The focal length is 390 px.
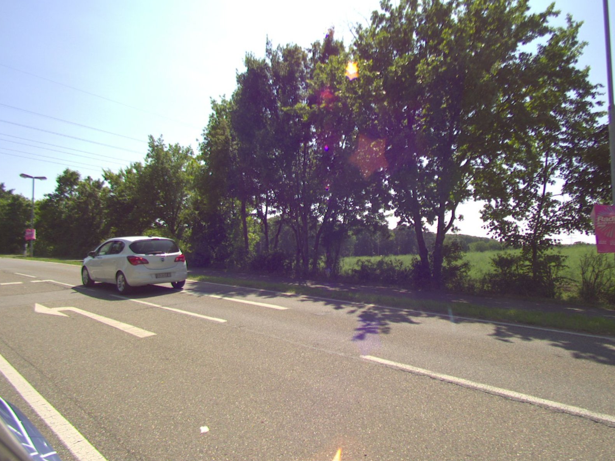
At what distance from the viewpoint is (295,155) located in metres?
18.1

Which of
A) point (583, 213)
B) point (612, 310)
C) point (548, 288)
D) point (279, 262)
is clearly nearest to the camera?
point (612, 310)

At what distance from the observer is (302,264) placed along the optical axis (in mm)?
18826

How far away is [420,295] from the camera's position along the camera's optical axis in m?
12.0

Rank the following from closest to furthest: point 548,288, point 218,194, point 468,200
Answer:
point 548,288 < point 468,200 < point 218,194

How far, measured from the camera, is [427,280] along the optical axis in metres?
14.1

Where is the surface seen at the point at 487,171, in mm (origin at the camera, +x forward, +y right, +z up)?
(14654, 6976, 2235)

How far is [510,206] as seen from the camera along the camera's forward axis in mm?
16082

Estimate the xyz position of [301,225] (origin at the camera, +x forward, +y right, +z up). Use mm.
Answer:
(20694, -287, 271)

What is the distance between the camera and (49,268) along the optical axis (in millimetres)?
20358

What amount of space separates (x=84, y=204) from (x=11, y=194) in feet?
127

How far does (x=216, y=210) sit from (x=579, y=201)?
1868cm

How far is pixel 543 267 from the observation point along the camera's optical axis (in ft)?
38.4

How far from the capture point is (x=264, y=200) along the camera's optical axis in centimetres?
1828

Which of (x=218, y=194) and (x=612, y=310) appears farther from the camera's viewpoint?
(x=218, y=194)

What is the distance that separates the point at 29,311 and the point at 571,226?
15037 mm

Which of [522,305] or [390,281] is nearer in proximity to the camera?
[522,305]

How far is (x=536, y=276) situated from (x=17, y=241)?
59.1 m

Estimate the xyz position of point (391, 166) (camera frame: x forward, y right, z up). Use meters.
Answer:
(12.40, 2.71, 2.02)

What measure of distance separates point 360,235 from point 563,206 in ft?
29.2

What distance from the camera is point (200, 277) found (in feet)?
31.7

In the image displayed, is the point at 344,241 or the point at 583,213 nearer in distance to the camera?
the point at 583,213

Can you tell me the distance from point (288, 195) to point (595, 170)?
13.6 metres
